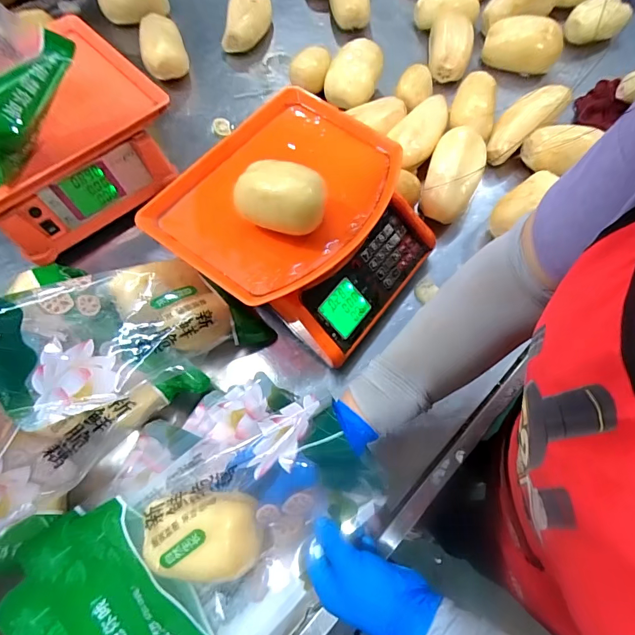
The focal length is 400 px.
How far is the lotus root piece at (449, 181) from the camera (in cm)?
60.5
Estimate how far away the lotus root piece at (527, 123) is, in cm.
66.3
